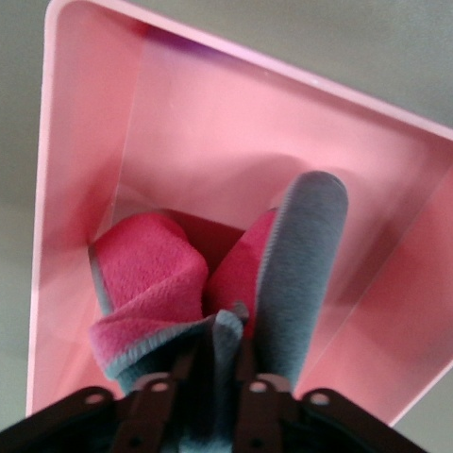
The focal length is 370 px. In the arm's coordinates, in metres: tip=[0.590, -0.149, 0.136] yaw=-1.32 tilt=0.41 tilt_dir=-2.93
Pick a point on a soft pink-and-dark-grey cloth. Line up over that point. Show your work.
Soft pink-and-dark-grey cloth: pixel (224, 293)
Going straight down, the gripper lands at: (220, 360)
Error right in the image ≈ -0.002 m
Error up in the image ≈ -0.007 m, after correcting for the viewing angle (in raw pixels, the point is above the landing spot)
Image right, in the arm's axes = (cos(yaw), sin(yaw)) = (cos(-1.32), sin(-1.32)) = (0.248, -0.969)
Image up, in the arm's axes = (-sin(yaw), cos(yaw)) = (0.969, 0.248)
Move = error right · image right + error up · image up = -0.002 · (0.248, -0.969) + (-0.007) · (0.969, 0.248) = (-0.007, 0.000) m
Goal = tip + move = (0.590, -0.149) + (-0.007, 0.000) = (0.583, -0.149) m
Distance to move = √((-0.007)² + 0.000²) = 0.007 m
Lined up already (within 0.02 m)? 0.007 < 0.02, so yes
